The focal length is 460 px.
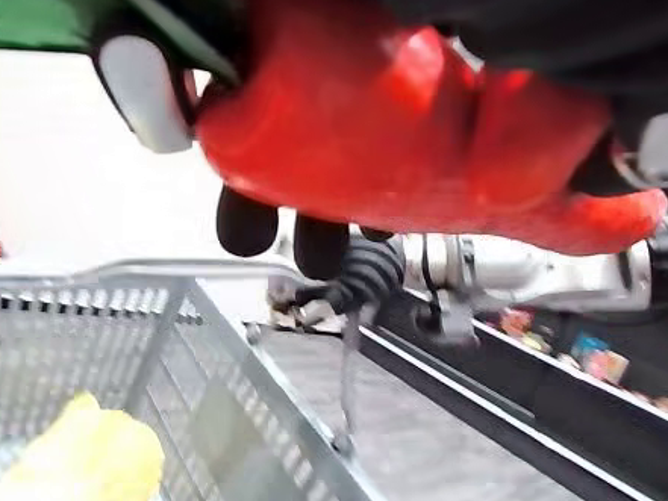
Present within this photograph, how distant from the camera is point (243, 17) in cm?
8.5

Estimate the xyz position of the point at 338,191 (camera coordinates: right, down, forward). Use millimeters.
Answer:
(1, -12, 94)

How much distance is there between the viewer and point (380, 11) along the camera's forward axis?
8.1cm

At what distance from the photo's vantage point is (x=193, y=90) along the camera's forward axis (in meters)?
0.100

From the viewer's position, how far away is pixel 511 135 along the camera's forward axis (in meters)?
0.087

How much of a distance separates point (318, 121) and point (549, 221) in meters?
0.064

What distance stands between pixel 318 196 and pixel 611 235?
0.262 ft

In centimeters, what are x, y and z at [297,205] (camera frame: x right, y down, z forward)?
(-0.8, -1.0, 10.2)

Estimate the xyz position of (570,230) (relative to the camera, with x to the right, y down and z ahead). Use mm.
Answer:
(59, -5, 118)

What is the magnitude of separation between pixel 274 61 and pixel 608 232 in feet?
0.312

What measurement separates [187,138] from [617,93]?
8.5 cm

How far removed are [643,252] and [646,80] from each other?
0.313m

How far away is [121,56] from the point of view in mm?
86

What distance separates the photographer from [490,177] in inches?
3.66

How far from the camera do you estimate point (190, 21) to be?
0.081m

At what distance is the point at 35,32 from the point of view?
10.2 cm

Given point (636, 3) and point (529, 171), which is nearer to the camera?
point (636, 3)

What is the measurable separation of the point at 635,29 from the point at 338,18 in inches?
1.77

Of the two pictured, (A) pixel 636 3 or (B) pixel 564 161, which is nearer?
(A) pixel 636 3

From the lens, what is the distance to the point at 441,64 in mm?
85
